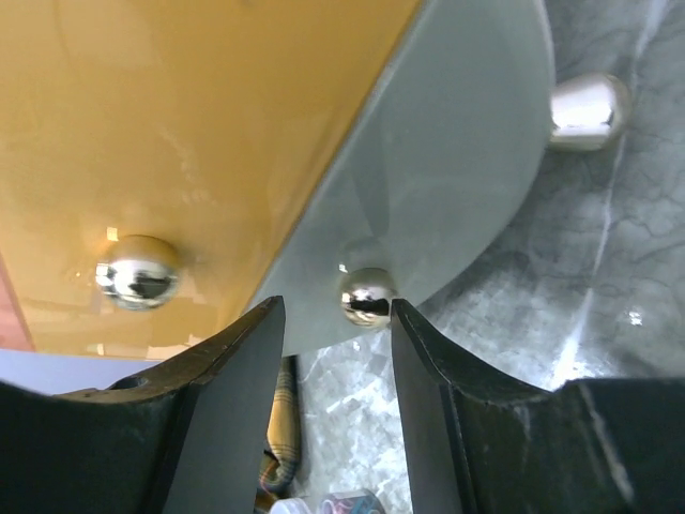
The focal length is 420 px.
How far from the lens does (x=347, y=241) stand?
0.468ft

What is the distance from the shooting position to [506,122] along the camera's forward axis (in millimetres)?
112

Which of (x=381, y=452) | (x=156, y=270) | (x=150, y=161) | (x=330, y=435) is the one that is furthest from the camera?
(x=330, y=435)

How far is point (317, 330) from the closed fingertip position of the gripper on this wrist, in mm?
45

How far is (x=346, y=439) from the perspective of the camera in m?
0.286

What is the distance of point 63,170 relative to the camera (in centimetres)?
10.3

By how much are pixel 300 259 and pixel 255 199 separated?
33 mm

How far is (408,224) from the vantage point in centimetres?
14.0

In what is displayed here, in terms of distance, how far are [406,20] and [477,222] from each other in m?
0.080

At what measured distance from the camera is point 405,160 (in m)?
0.117

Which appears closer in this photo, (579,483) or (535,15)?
(579,483)

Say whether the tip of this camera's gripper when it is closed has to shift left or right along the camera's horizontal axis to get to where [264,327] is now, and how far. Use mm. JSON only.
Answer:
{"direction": "left", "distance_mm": 19}

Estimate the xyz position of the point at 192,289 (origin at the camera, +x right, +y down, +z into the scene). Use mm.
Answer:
(-57, 13, 152)

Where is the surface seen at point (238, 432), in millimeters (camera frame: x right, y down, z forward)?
(-25, 39, 93)

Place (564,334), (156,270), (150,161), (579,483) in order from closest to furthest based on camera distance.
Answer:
1. (579,483)
2. (150,161)
3. (156,270)
4. (564,334)

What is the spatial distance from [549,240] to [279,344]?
0.107 meters

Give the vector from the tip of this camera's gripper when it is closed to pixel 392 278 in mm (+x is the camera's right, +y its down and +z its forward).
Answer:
(21, -9, 14)

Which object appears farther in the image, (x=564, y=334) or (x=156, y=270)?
(x=564, y=334)

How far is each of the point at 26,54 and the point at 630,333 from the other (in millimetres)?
168

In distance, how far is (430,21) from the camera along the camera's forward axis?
8.5 cm

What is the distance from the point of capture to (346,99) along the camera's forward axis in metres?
0.098

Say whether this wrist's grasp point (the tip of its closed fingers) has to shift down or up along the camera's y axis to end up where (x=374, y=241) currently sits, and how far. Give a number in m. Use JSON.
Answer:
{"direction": "up", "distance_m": 0.023}

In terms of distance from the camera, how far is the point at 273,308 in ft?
0.433

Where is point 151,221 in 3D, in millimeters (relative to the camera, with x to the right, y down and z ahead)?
(-58, -10, 122)

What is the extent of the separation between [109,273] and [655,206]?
164 millimetres

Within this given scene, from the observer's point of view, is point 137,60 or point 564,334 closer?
point 137,60
